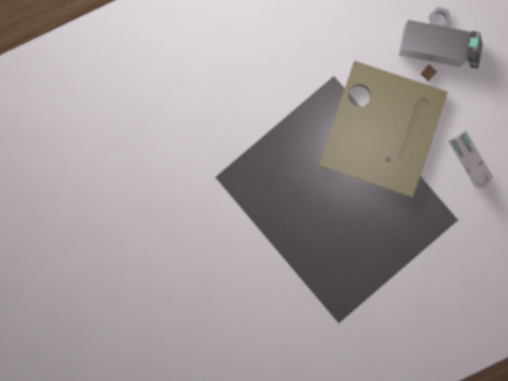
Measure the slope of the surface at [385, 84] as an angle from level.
0°
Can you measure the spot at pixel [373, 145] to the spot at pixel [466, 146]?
6 inches
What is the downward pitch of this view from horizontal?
83°
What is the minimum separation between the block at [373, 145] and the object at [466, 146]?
1 inch
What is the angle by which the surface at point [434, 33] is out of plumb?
90°
